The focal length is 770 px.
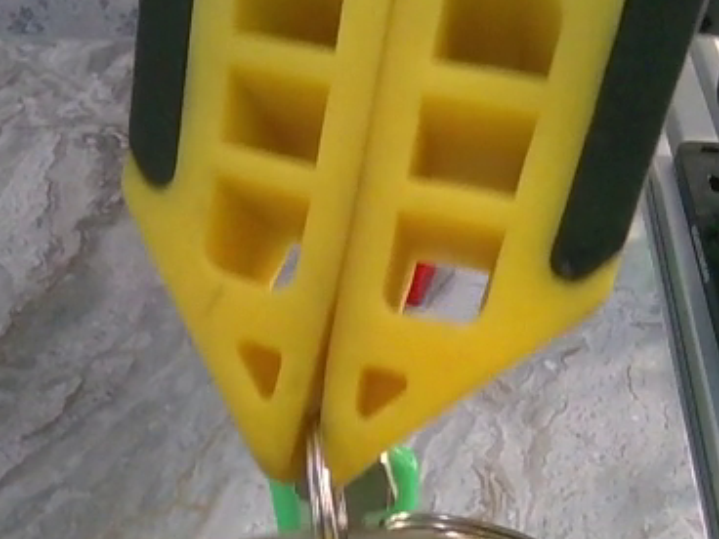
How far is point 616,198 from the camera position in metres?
0.073

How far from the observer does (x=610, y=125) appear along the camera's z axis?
0.237 ft

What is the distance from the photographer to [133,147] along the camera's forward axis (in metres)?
0.081

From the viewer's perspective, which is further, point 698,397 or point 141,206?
point 698,397

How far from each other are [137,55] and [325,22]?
0.021 meters

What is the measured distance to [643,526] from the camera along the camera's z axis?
11.74 inches

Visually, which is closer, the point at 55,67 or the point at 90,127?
the point at 90,127

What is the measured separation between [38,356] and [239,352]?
0.316 meters

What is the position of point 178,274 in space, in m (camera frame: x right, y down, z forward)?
(-0.020, 0.001, 0.083)

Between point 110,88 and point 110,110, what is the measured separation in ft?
0.104

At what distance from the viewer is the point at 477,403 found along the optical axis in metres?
0.343

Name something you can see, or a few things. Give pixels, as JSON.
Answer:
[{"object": "keyring", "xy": [323, 510]}, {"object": "green key", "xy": [399, 477]}]

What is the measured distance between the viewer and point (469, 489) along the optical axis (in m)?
0.309

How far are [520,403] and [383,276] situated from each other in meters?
0.279

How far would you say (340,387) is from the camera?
0.268 ft

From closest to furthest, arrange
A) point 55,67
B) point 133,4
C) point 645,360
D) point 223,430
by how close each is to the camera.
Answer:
point 223,430
point 645,360
point 55,67
point 133,4

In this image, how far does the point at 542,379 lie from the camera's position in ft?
1.159

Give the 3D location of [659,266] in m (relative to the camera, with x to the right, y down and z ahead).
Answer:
(0.153, -0.001, 0.413)
